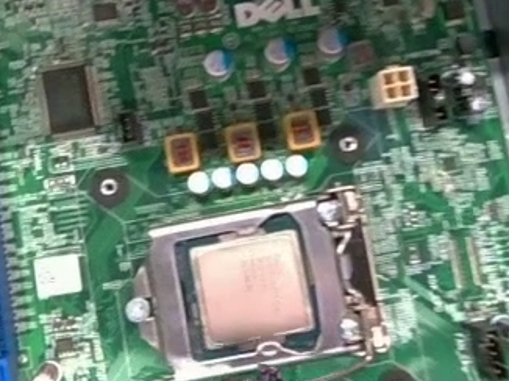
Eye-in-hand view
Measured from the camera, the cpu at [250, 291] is 18.0 cm away.
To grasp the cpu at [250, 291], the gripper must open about 3.2 cm.
